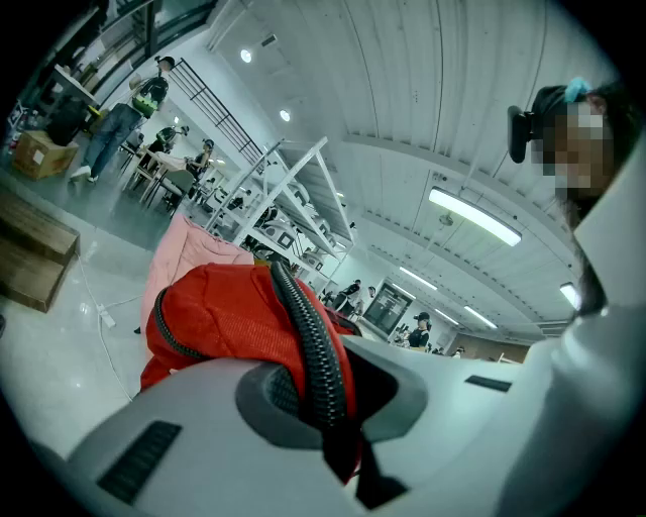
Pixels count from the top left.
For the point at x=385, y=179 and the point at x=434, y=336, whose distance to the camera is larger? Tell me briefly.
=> The point at x=434, y=336, I'd say.
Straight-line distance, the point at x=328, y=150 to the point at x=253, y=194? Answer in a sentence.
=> It's about 4.02 m.
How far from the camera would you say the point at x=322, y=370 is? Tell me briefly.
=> Around 0.06 m.
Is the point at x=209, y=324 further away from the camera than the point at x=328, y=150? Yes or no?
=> No.
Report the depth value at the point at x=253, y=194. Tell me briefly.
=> Roughly 5.27 m from the viewpoint.
